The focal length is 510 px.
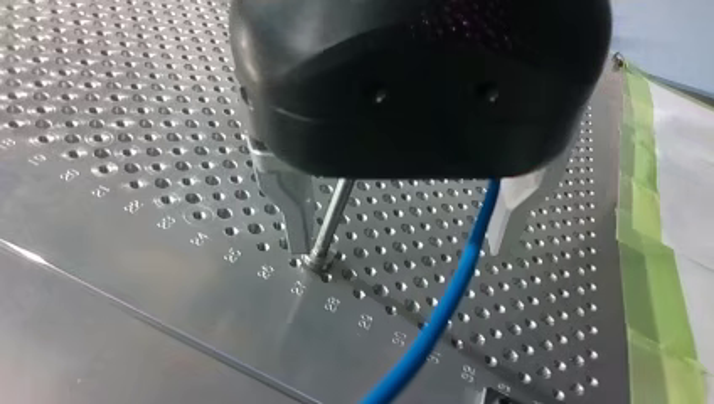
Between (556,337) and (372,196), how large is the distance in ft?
0.473

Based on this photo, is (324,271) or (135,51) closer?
(324,271)

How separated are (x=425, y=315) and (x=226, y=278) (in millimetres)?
110

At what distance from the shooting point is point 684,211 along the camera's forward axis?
0.475 meters

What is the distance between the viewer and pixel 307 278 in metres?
0.279

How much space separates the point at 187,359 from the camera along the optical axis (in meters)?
0.226

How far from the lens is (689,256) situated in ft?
1.371

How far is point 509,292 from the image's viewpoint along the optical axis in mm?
320

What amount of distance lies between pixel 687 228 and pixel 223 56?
42.5 cm

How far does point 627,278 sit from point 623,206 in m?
0.098

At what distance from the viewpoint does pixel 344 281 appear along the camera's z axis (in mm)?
285

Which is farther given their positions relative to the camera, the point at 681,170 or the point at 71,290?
the point at 681,170

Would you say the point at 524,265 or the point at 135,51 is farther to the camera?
the point at 135,51

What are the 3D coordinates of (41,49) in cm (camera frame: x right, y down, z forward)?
(-22.1, -11.6, 35.2)

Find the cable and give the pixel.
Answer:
[455, 285]

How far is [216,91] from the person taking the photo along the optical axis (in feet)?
1.238

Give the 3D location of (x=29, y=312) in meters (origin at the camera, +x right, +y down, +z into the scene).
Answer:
(-0.143, 0.040, 0.219)

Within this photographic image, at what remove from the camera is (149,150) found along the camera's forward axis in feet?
1.031

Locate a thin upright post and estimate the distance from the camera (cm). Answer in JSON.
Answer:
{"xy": [330, 226], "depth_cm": 26.9}
